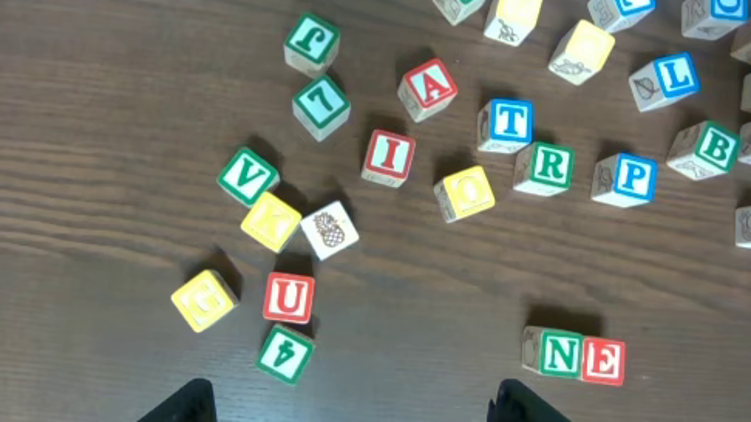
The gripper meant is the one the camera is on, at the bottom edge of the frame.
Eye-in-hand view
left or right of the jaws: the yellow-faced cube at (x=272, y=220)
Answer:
Left.
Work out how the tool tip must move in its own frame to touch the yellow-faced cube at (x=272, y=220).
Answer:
51 mm to the left; 68 mm down; 230 mm forward.
